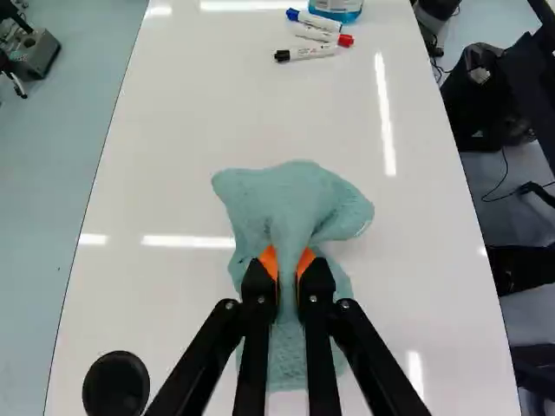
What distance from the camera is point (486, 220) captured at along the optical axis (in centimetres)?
110.8

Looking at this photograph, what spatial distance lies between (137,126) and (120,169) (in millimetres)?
87

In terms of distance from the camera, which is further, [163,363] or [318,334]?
[163,363]

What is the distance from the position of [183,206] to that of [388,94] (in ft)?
1.34

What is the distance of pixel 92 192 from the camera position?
328 mm

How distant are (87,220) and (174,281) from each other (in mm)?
176

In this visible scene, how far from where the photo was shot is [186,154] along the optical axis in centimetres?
34.4

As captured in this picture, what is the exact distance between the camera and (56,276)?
3.120 ft

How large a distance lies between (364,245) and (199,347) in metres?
0.25

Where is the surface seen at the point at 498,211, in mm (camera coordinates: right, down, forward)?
(1187, -31, 1124)

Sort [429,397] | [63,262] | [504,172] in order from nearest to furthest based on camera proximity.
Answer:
[429,397]
[63,262]
[504,172]

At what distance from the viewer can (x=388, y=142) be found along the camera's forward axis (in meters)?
0.35

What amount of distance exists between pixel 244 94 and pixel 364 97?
21.9cm

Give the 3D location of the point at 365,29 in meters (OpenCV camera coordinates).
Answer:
(0.168, -0.391, 0.423)

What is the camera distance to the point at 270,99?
375 mm

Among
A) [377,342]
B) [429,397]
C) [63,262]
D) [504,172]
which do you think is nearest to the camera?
[377,342]

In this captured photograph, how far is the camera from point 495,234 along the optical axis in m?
1.09

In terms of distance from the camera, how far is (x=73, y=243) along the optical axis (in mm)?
994

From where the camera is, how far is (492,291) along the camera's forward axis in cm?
27.7

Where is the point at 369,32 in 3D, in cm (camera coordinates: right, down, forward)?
(17.6, -38.3, 42.1)

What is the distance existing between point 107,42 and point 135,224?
74.57 inches

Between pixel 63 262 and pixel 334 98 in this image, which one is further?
pixel 63 262

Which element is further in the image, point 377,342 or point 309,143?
point 309,143
